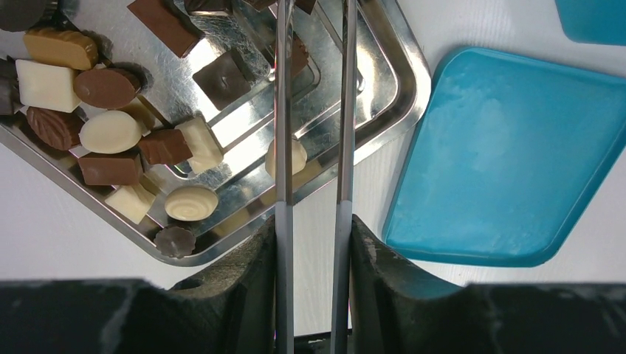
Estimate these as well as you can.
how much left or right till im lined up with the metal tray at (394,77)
Right: 5.8 centimeters.

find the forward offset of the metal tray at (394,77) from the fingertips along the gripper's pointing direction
Roughly 12.1 centimeters.

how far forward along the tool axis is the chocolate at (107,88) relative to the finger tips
Roughly 8.6 centimeters.

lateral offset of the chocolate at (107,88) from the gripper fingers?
Left: 12.6 centimeters.

